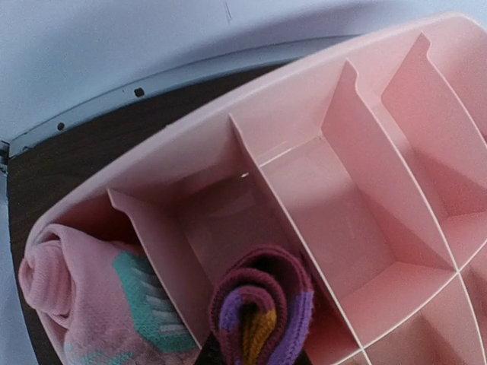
1. Suppose the gripper grabbed at its current spot and missed the pink sock @ <99, 288>; from the camera's view, was the pink sock @ <99, 288> to the left or right of the miss?
left
2. Would cropping away the right half of this picture keep the pink sock @ <99, 288> in view?
yes
